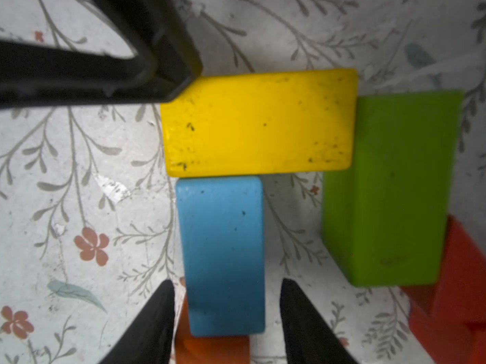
Is the green block at 392,190 leftwards compared to the claw?
=> no
Which gripper-frame move puts the fingers right at the yellow block at 259,122 in meters?
=> Looks like 0.008 metres to the right, 0.068 metres up and 0.004 metres forward.
Describe the move, relative to the hand, that would put the fingertips at the blue block at 219,246. In meters, please.
=> I'd say 0.004 metres to the left, 0.031 metres up and 0.006 metres back.
Current distance from fingertips to the orange block at 211,354 in meters?
=> Around 0.020 metres, I'd say.
